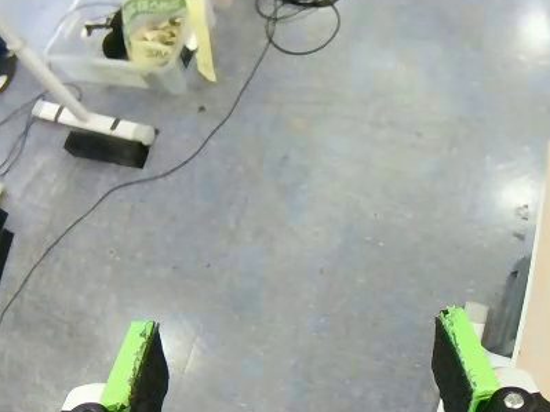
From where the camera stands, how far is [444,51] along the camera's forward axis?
1454 mm

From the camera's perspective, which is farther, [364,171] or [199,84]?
[199,84]

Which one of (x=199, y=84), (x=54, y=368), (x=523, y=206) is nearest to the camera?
(x=523, y=206)

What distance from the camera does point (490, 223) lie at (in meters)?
1.250

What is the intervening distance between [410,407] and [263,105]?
0.964 metres

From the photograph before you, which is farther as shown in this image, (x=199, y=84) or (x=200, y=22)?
(x=199, y=84)

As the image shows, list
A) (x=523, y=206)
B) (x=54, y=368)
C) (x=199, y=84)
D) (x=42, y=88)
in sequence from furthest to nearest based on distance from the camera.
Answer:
(x=42, y=88) > (x=199, y=84) > (x=54, y=368) > (x=523, y=206)

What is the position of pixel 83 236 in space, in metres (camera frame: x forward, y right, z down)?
(1.505, -0.607, 0.095)

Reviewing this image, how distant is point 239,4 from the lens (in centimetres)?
169.2

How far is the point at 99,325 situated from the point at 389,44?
1235mm

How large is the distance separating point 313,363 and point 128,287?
22.75 inches

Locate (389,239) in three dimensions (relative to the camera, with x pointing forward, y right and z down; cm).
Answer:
(129.5, 30.1, 8.7)

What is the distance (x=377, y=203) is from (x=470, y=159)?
297mm

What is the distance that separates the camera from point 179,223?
1.440m

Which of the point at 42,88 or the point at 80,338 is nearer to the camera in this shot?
the point at 80,338

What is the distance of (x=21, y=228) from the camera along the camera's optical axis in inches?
62.21

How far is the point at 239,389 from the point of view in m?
1.242

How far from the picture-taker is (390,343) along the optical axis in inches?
47.41

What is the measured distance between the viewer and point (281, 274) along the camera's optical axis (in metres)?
1.324

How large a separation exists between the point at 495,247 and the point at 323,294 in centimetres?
47.3

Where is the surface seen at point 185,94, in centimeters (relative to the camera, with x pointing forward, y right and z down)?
(160.0, -29.6, -36.5)

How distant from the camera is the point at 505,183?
4.190ft

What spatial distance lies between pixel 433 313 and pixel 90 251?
3.347ft
